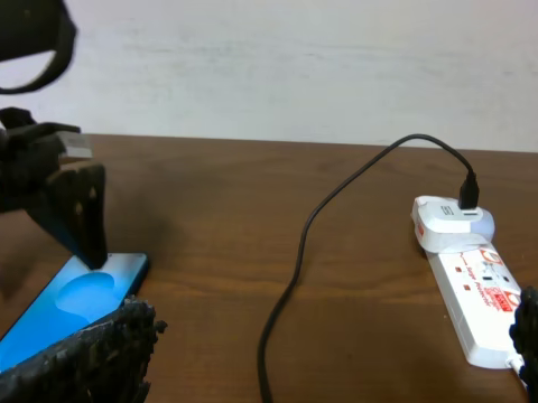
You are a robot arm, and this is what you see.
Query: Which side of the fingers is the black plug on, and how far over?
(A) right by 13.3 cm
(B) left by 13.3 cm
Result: (A) right by 13.3 cm
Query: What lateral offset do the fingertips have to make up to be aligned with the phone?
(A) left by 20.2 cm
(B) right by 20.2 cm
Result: (A) left by 20.2 cm
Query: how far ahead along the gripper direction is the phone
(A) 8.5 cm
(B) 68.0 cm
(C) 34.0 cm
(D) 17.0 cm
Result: (D) 17.0 cm
